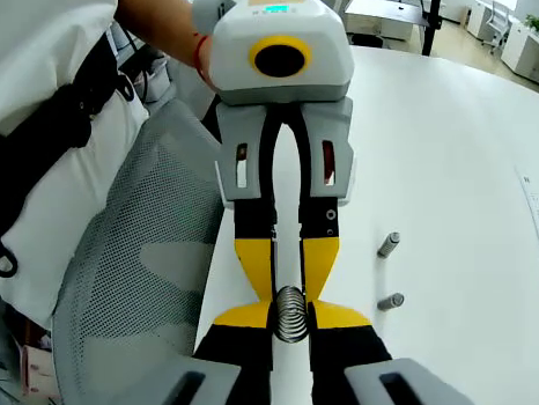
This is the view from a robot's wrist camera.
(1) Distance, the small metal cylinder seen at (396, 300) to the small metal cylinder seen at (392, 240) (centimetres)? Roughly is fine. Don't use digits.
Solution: Seven centimetres
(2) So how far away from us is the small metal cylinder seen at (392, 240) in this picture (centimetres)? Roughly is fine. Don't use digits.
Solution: Twenty-six centimetres
